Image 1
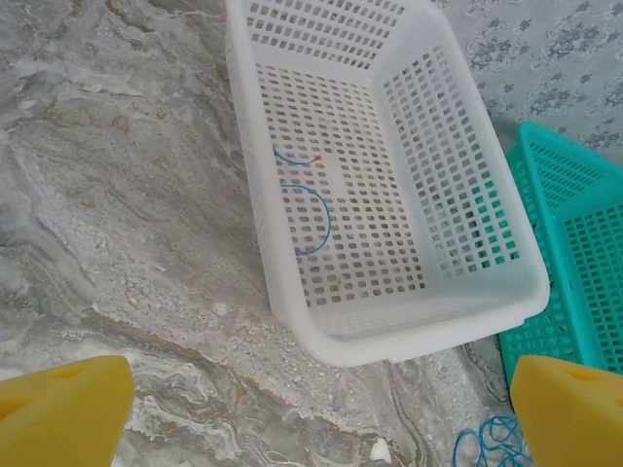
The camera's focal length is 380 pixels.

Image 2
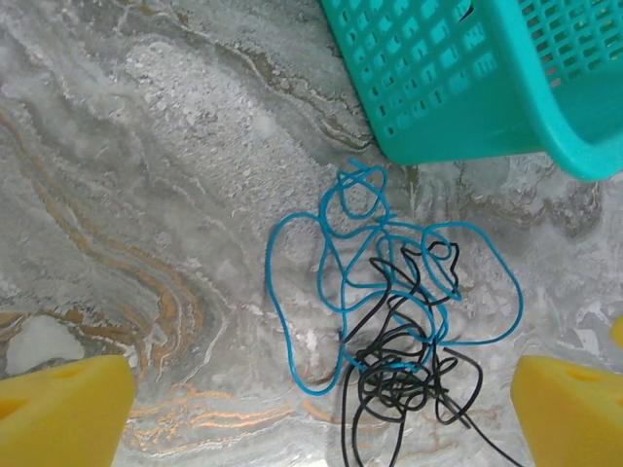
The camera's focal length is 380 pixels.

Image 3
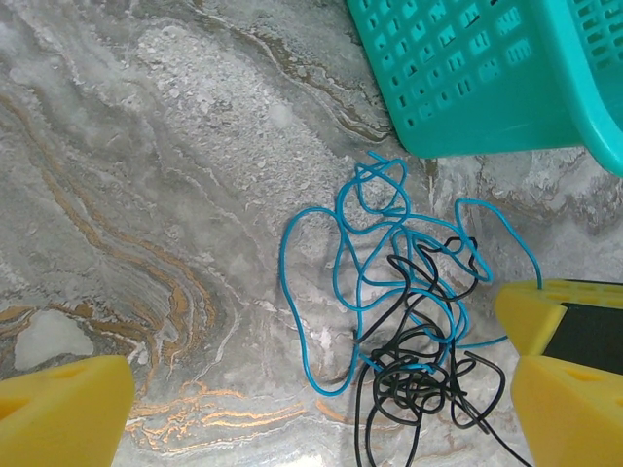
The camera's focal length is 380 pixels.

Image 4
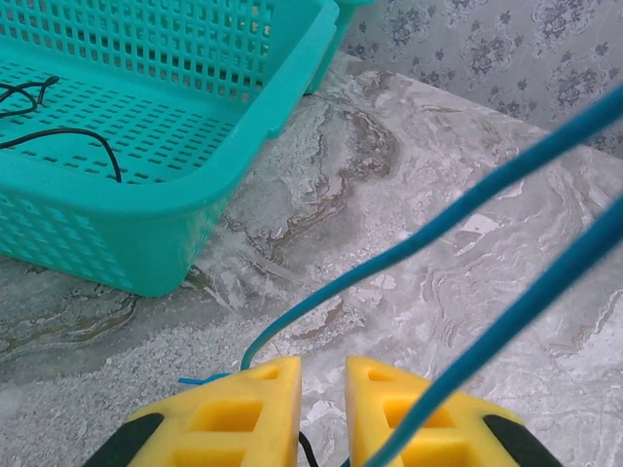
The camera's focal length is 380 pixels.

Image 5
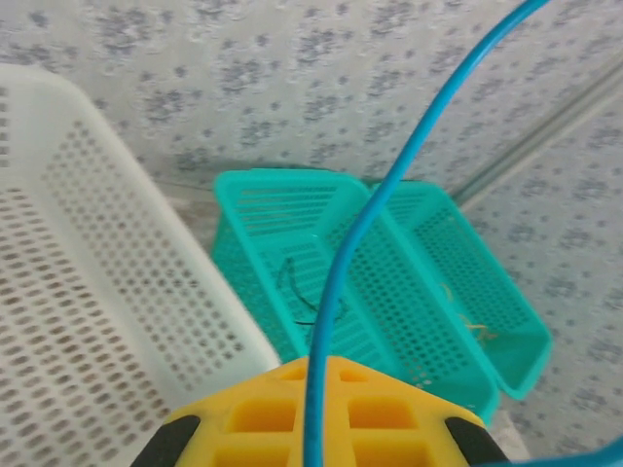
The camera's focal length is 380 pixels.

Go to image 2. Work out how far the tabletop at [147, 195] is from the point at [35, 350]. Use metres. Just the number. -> 0.066
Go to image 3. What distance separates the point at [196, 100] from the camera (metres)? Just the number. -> 0.161
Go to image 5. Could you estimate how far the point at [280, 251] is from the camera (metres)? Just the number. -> 0.523
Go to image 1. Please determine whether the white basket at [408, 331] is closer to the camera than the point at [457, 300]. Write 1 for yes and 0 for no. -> 1
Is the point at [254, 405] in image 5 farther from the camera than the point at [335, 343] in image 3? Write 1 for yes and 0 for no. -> 0
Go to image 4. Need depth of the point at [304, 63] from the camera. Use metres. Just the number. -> 0.193
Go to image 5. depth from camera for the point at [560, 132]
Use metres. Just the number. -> 0.672
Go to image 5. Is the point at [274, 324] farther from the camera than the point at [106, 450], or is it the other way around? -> point at [274, 324]
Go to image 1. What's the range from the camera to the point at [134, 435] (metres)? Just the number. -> 0.237
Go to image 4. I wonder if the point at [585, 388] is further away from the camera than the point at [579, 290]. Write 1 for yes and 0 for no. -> 0
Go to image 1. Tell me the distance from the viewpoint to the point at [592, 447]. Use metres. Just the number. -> 0.068
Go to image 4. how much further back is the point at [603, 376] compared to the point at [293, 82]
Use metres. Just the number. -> 0.046
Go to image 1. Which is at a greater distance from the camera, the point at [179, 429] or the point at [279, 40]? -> point at [279, 40]
